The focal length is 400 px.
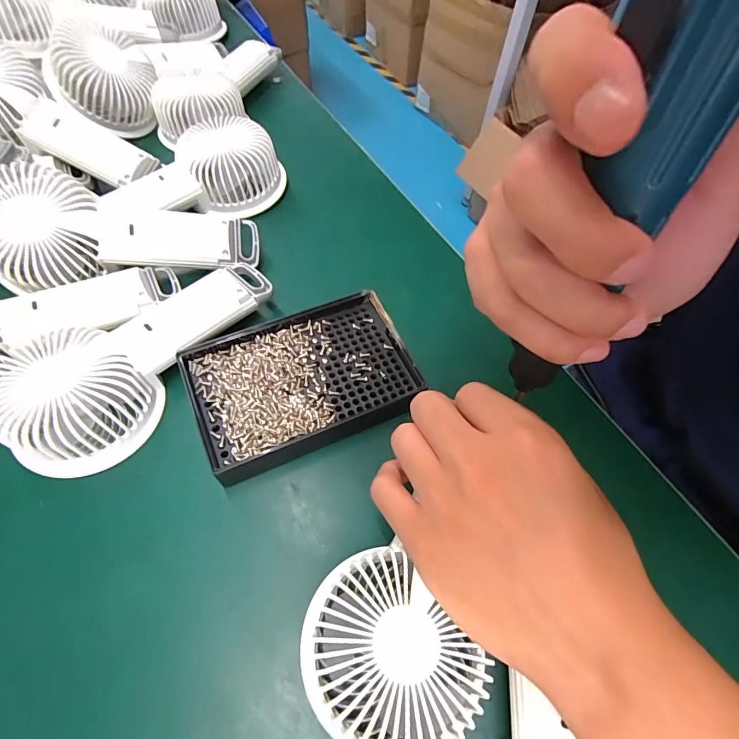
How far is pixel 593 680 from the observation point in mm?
131

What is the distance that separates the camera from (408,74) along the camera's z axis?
1.839 metres

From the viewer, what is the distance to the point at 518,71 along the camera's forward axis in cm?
112.9

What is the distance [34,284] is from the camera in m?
0.270

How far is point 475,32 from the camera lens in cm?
142.8

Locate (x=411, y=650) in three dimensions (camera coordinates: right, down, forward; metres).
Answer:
(0.017, 0.118, 0.157)

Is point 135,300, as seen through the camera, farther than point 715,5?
Yes

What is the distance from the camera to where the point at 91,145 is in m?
0.340

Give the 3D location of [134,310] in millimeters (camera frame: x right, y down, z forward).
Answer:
(-160, -39, 274)

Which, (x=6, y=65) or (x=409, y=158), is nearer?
(x=6, y=65)

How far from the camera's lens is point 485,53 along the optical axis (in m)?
1.466

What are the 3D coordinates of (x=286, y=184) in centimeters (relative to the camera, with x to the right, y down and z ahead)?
(-7.5, -16.5, 37.5)

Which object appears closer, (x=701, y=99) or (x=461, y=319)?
(x=701, y=99)

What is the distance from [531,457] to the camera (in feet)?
0.498

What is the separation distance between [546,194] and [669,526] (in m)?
0.240

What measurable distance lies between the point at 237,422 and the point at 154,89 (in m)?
0.343

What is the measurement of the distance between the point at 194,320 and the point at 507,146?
1.240m

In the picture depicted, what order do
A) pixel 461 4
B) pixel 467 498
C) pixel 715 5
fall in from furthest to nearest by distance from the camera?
1. pixel 461 4
2. pixel 467 498
3. pixel 715 5

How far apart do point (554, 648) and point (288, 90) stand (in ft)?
1.864

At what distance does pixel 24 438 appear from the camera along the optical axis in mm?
213

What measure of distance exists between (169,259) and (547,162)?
26.8 cm

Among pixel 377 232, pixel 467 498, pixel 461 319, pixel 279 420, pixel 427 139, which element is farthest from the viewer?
pixel 427 139

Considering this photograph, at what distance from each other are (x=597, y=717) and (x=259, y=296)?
0.280 meters
